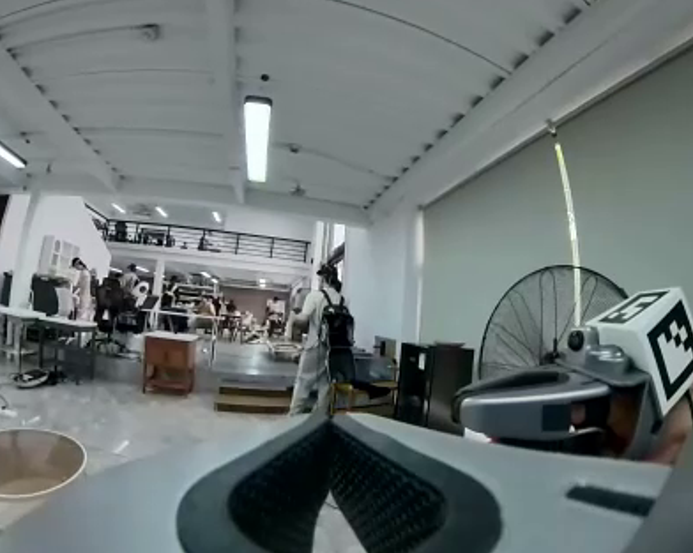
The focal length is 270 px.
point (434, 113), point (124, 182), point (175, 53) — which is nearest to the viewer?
point (175, 53)

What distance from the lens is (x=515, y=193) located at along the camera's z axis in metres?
1.884

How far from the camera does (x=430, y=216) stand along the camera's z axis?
300.4 cm

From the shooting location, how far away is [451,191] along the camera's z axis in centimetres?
265.8

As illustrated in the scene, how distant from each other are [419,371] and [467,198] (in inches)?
65.65

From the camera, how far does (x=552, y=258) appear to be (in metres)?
1.555

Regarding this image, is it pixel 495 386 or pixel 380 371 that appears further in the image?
pixel 380 371

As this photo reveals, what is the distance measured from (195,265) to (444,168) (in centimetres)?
467.2

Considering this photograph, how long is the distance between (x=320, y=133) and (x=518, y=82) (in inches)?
67.99

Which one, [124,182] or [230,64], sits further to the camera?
[124,182]

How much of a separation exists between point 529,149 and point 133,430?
404.0cm

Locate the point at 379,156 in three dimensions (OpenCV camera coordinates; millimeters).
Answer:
(364, -1299, 2756)

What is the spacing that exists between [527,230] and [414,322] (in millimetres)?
1575

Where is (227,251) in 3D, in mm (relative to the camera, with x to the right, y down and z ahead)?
(-2334, -496, 4933)

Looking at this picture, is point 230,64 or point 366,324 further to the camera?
point 366,324

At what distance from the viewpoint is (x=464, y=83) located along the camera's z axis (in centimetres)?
167.6

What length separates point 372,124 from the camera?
225.5cm

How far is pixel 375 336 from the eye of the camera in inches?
139.38

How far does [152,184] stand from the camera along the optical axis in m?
3.188

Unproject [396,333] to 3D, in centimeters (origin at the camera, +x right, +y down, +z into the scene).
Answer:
(58.7, 65.3, 304.2)

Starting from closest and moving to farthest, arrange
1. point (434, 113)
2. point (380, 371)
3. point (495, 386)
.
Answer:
point (495, 386) → point (434, 113) → point (380, 371)

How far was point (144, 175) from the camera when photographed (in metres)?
3.093

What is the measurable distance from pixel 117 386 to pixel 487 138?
4918 millimetres
